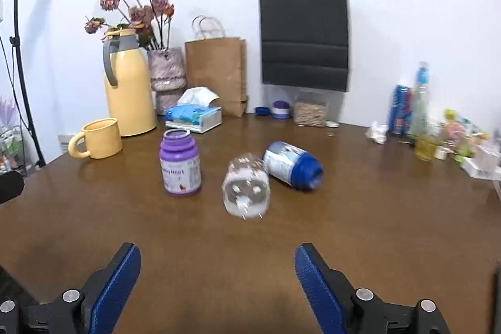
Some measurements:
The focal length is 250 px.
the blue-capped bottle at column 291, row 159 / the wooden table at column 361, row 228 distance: 15.4 centimeters
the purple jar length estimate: 10.8 centimeters
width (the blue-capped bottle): 6.2 centimeters
